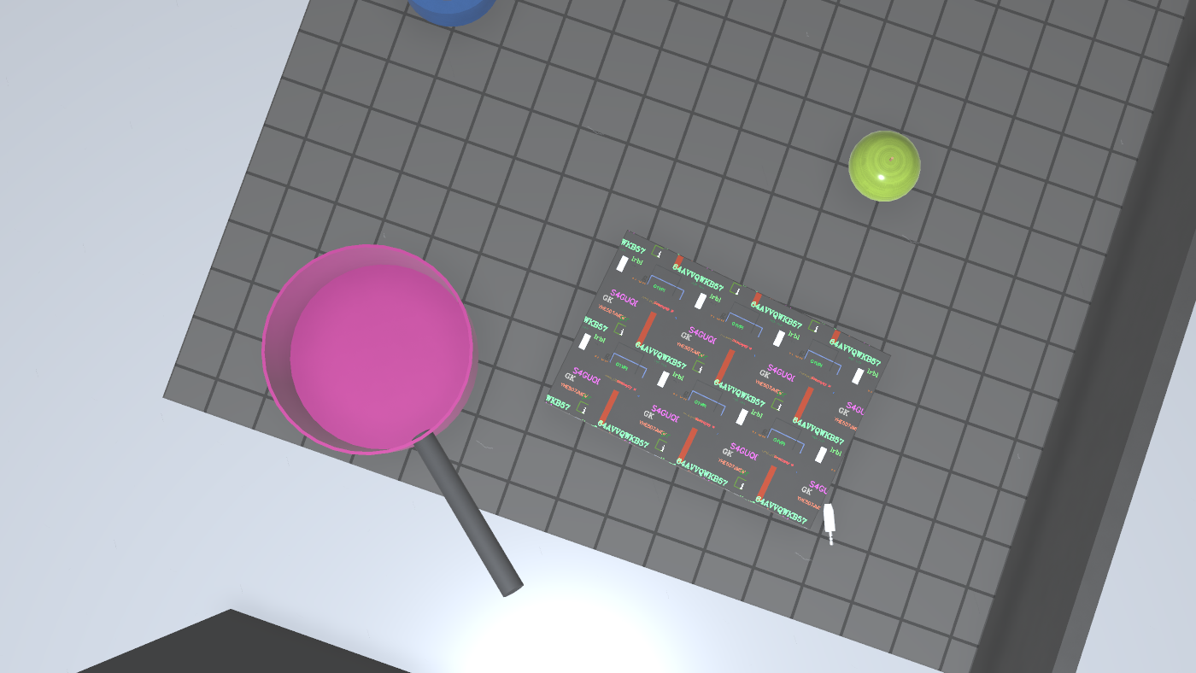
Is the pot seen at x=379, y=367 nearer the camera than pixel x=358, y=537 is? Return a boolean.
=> true
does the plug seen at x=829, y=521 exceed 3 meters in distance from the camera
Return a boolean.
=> false
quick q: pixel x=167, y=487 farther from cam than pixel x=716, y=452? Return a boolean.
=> true
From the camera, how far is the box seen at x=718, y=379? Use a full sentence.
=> The box seen at x=718, y=379 appears at a camera distance of 1.57 meters.
